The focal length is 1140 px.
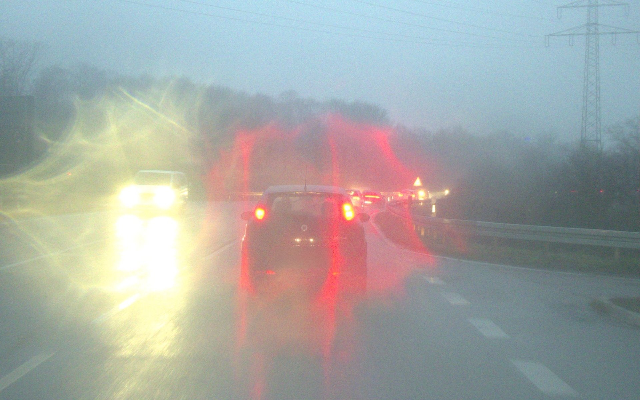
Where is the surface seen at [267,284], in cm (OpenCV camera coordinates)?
(-61, 106, 1373)

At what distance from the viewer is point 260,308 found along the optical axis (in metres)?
13.6

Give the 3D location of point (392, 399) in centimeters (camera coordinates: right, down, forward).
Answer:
(51, 139, 785)

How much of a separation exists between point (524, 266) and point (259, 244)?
10774 mm

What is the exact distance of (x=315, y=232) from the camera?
13.7 metres

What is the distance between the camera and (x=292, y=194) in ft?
45.1

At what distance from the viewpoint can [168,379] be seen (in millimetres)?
8470

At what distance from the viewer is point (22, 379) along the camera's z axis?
27.8ft

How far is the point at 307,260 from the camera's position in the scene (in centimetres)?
1370

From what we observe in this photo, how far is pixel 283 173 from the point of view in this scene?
44.9ft

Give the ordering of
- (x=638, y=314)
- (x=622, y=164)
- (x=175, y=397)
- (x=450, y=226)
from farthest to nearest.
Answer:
1. (x=450, y=226)
2. (x=622, y=164)
3. (x=638, y=314)
4. (x=175, y=397)

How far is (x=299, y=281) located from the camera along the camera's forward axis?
13.7m

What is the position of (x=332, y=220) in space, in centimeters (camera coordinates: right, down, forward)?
(18, 30, 1376)

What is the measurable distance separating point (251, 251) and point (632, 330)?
446cm

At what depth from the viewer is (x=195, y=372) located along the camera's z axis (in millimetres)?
8992

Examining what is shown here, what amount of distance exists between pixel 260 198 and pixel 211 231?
2.33ft

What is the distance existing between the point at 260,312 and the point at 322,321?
75 centimetres

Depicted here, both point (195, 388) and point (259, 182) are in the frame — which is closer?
point (195, 388)

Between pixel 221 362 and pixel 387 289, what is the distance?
444 cm

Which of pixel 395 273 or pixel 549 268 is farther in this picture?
pixel 549 268

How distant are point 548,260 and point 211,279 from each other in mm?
11279

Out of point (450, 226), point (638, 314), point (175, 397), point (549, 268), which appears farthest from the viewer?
point (450, 226)

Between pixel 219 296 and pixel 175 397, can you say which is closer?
pixel 175 397
